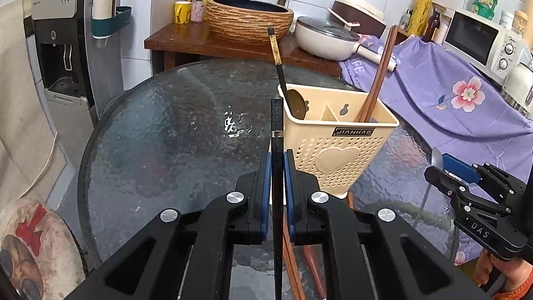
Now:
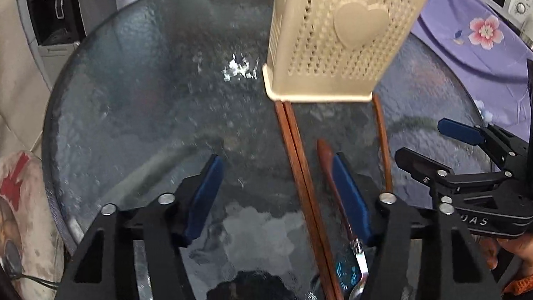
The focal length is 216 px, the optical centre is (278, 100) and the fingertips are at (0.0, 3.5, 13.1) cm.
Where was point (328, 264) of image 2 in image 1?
out of view
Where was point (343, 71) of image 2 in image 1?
[322, 185]
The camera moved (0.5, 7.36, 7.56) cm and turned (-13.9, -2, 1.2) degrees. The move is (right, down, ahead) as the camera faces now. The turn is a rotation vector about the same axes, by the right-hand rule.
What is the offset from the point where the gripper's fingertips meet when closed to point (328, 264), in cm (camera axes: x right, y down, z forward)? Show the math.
In image 1: out of view, so can't triangulate
Estimated depth ≈ 11.9 cm
Right of the camera ≈ 3.6 cm
Down from the camera ≈ 11.8 cm
From the fingertips = (right, down, depth) - fingertips = (3.6, 11.8, 11.9) - (0.0, 3.5, 13.1) = (3.6, 8.3, -1.2) cm
Would closing now pinch that exact spot? no
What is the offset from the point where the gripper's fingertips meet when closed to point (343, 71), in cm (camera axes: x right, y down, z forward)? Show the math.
In image 1: (322, 185)
Lens distortion: too large to triangulate
Estimated depth ≈ 21.2 cm
Right of the camera ≈ 6.6 cm
Down from the camera ≈ -2.9 cm
From the fingertips = (right, down, depth) - fingertips = (6.6, -2.9, 21.2) - (0.0, 3.5, 13.1) = (6.6, -6.4, 8.1) cm
Would closing now pinch that exact spot? no
